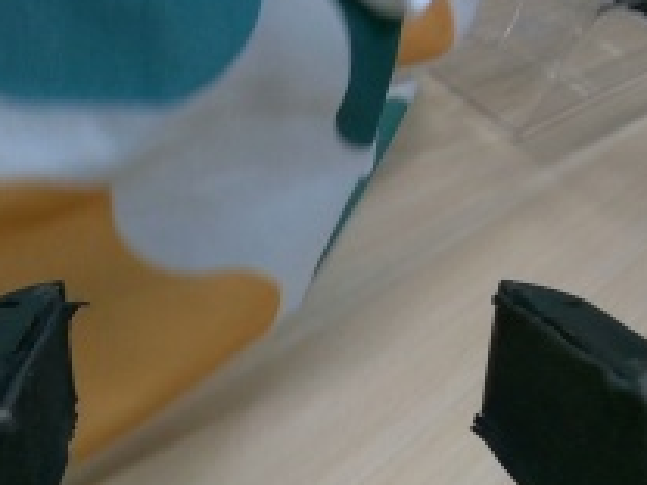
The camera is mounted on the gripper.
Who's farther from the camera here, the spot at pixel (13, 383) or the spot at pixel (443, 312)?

The spot at pixel (443, 312)

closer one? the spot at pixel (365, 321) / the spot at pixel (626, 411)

The spot at pixel (626, 411)

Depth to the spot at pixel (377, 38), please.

Approx. 17.9cm

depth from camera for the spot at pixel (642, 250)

Approx. 37.3cm

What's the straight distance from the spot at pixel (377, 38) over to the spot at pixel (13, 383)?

Approx. 13.6cm

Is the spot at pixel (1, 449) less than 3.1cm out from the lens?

No

